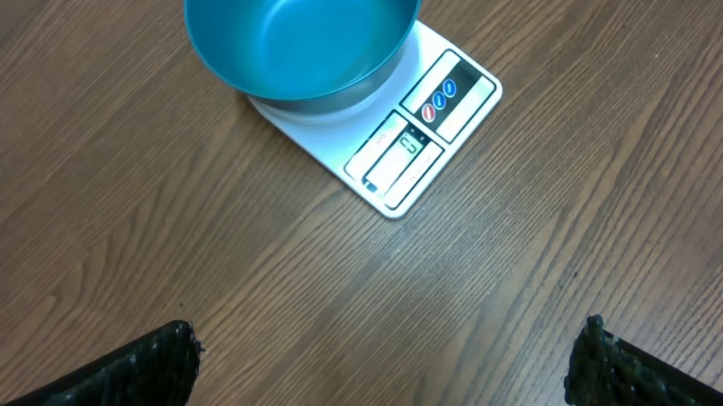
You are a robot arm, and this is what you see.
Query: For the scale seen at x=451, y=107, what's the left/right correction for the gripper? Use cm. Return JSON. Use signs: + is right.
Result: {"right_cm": 5.3}
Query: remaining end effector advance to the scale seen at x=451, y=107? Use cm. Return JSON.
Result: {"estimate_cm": 26.4}
